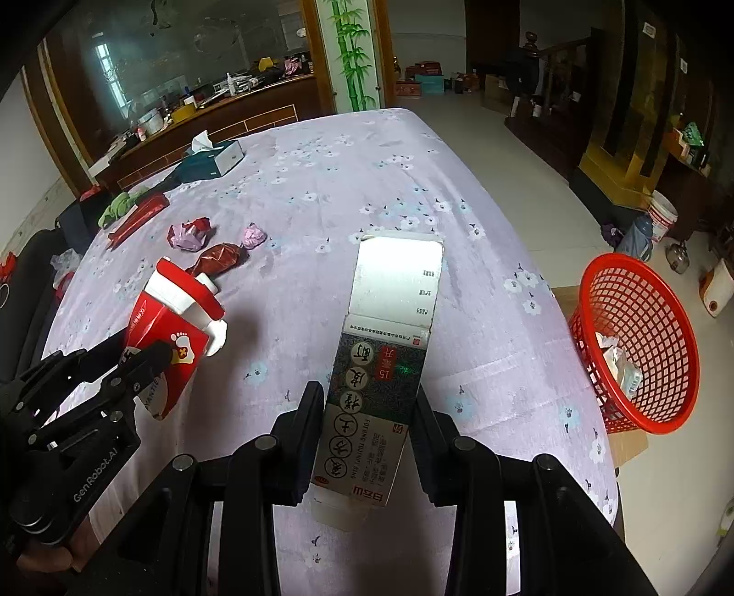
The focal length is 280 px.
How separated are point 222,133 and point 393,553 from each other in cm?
127.1

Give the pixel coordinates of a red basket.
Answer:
(638, 339)

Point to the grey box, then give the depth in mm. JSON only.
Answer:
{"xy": [381, 367], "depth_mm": 103}

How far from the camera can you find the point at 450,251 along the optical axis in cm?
28.1

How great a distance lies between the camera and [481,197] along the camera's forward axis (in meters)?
0.326

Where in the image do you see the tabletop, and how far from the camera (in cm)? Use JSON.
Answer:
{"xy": [459, 193], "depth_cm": 33.3}

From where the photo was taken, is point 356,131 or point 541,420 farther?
point 356,131

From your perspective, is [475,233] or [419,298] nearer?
[419,298]

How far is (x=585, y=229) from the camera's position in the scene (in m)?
1.298

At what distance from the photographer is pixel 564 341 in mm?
205

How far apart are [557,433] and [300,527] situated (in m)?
0.203

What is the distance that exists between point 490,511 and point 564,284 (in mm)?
1446

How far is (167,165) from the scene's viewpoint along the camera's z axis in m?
0.881

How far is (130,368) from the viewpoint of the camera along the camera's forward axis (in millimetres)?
111

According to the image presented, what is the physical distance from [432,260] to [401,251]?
1.2cm

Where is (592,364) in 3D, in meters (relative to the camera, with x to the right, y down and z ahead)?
(0.200, 0.041, 0.180)

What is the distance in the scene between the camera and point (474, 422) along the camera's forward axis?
7.31 inches

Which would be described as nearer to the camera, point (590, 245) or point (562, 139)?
point (590, 245)

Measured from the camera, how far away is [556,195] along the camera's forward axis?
1.491m

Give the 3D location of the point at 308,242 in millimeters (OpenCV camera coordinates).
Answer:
(-62, -86, 317)
